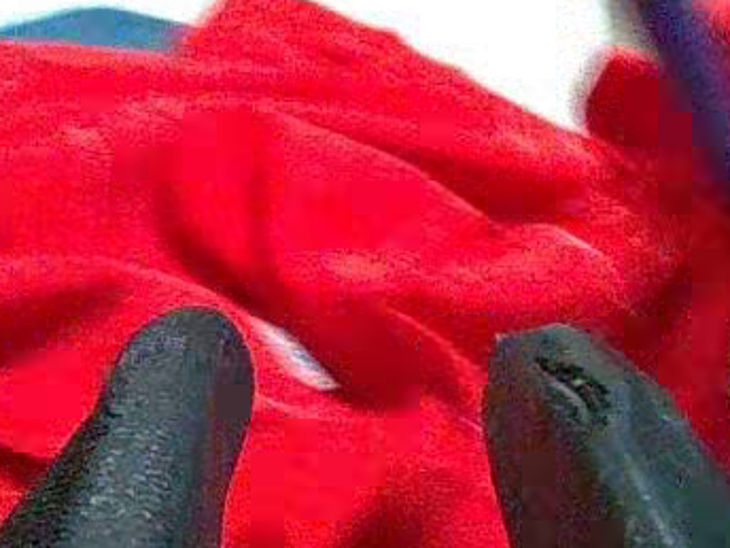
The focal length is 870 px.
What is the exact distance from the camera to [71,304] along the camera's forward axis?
145mm

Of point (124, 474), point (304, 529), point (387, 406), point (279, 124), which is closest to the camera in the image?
point (124, 474)

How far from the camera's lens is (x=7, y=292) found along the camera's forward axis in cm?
13.8

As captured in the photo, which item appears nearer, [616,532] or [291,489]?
[616,532]

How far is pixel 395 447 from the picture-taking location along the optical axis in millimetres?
142

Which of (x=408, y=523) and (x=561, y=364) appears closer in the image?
(x=561, y=364)

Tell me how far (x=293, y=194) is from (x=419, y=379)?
0.053 m

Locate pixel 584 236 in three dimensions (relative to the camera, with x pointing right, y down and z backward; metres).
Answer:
(0.045, -0.008, -0.184)

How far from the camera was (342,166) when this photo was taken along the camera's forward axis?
0.192 m

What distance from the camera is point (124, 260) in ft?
0.565

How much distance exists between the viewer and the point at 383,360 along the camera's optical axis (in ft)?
0.530

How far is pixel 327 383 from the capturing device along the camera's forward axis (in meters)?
0.169

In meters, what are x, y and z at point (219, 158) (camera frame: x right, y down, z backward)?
(-0.032, -0.025, -0.189)

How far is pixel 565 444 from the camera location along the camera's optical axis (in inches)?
2.95

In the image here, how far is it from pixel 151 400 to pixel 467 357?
0.093m

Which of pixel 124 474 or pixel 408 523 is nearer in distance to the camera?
pixel 124 474

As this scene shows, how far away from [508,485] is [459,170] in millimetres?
125

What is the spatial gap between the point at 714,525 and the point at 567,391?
1.8 cm

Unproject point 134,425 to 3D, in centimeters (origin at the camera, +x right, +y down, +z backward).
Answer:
(-1.9, 1.3, -7.0)

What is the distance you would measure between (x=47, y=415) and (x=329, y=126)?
0.099m

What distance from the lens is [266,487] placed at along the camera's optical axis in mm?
129

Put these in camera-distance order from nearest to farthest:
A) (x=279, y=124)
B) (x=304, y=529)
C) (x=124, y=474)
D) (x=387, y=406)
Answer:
1. (x=124, y=474)
2. (x=304, y=529)
3. (x=387, y=406)
4. (x=279, y=124)

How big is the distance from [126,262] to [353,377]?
52mm
